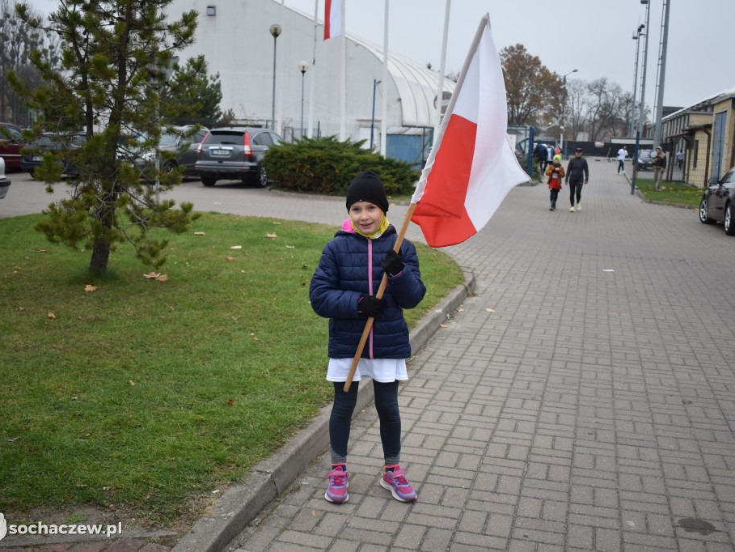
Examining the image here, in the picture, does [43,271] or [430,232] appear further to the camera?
[43,271]

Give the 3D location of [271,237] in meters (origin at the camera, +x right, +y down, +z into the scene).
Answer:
(-1.62, -0.65, 12.05)

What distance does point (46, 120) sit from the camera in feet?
23.5

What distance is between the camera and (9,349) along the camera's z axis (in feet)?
18.5

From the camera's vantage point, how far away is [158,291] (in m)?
7.81

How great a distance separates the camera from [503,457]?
15.1ft

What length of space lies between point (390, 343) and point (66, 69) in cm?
547

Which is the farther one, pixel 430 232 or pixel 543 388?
pixel 543 388

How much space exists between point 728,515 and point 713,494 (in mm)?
259

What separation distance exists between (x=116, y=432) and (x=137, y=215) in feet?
13.0

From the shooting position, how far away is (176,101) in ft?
25.6

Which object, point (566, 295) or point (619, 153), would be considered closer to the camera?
point (566, 295)

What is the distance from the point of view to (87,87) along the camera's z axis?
24.2ft

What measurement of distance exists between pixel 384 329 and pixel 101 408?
204 cm

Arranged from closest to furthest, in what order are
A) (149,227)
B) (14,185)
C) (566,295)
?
(149,227)
(566,295)
(14,185)

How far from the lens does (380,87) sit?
4334 cm

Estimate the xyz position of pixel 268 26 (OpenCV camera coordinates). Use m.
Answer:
(-6.59, -16.53, 47.43)

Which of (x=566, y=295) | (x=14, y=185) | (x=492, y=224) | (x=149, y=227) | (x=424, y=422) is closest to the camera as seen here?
(x=424, y=422)

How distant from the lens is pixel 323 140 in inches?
871

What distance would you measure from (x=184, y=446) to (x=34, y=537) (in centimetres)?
98

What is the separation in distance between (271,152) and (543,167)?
25233mm

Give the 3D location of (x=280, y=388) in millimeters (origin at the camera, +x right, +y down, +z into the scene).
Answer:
(-634, 813, 5193)

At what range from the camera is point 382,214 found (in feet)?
12.8
